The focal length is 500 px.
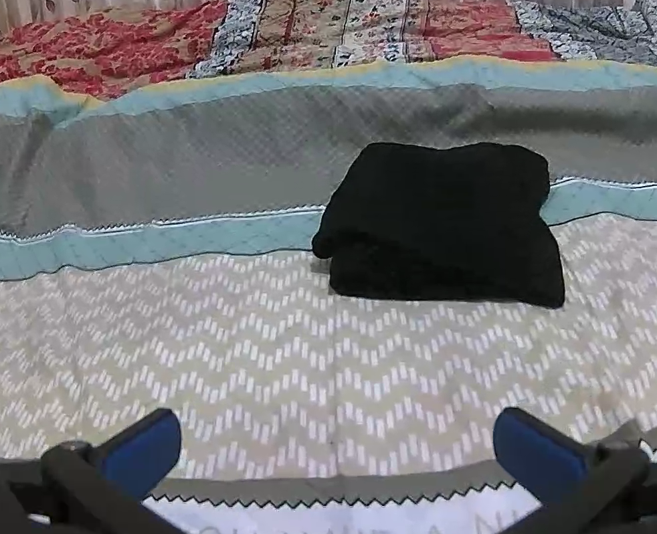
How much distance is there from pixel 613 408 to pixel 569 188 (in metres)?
0.33

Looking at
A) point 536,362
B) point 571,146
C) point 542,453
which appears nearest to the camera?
point 542,453

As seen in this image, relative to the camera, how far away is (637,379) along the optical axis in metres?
0.31

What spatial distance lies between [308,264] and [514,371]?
232 mm

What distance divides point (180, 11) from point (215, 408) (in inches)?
41.04

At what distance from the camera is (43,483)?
79 mm

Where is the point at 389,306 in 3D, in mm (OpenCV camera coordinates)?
(53, 34, 431)

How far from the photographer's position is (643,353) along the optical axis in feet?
1.07

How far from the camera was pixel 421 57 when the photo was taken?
0.79 metres

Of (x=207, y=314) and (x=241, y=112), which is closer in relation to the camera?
(x=207, y=314)

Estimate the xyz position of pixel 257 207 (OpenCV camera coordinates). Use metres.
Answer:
(-0.087, -0.074, 0.608)

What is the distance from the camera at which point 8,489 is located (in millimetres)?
69

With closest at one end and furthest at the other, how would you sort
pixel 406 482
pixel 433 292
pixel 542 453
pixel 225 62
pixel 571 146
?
pixel 542 453 < pixel 406 482 < pixel 433 292 < pixel 571 146 < pixel 225 62

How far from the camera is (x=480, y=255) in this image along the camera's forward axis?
423 millimetres

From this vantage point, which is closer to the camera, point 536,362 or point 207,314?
point 536,362

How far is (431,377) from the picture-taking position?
357mm

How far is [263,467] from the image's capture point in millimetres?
306

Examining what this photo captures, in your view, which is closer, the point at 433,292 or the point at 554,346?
the point at 554,346

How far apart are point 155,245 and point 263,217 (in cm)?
13.2

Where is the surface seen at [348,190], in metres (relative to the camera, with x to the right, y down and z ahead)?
(0.021, -0.079, 0.513)

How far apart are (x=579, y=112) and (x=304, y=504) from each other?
0.65 metres

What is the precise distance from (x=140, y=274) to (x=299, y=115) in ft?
1.07

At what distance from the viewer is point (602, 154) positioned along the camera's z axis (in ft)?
2.02
